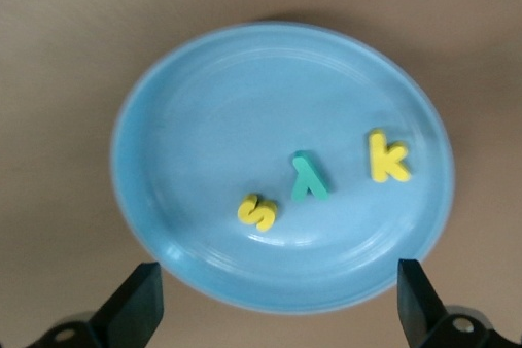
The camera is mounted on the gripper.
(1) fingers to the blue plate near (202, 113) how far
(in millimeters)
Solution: That's about 110 mm.
